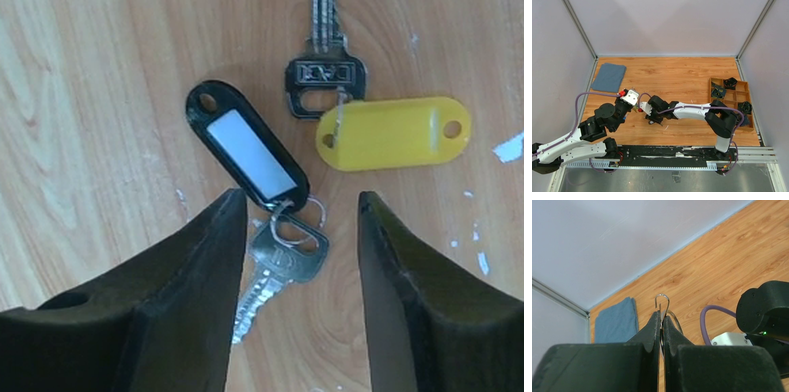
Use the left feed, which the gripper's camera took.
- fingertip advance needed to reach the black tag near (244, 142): 0.7 inches.
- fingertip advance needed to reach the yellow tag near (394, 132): 1.0 inches.
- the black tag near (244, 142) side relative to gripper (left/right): Left.
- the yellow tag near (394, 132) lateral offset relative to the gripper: Right: 1.1 inches.
